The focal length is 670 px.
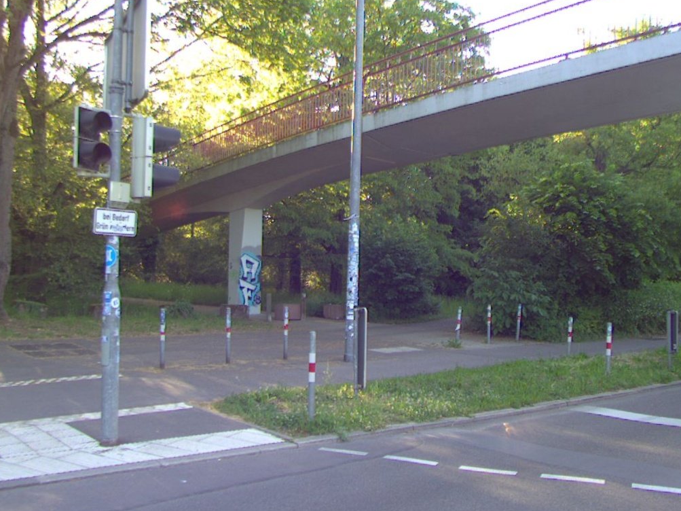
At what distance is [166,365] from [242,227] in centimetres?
1384

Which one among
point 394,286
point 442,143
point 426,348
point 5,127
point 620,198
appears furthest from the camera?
point 394,286

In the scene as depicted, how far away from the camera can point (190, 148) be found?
896 inches

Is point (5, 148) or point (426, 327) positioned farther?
point (426, 327)

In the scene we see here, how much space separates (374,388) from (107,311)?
11.6m

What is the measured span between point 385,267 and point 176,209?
938cm

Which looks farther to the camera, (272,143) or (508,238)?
(272,143)

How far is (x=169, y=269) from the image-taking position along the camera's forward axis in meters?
60.0

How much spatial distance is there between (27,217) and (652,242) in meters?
18.5

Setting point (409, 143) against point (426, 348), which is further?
point (409, 143)

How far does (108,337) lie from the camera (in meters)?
14.3

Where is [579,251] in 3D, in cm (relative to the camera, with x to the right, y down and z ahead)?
(677, -8, 1961)

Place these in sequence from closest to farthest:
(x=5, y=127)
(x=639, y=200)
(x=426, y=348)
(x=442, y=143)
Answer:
(x=426, y=348) → (x=5, y=127) → (x=442, y=143) → (x=639, y=200)

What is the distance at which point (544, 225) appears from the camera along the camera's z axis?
62.5 feet

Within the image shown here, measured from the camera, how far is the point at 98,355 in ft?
38.7

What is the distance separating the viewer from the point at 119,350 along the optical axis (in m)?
12.4

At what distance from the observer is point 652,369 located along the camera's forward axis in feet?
40.0

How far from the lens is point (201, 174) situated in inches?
918

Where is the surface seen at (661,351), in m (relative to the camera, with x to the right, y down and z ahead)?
(7.09, 2.06, 15.33)

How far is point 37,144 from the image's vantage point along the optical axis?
19.7 meters

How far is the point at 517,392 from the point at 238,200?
16.5m

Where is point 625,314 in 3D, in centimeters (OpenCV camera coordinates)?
(839, 170, 2040)

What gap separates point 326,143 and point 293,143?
1156 millimetres
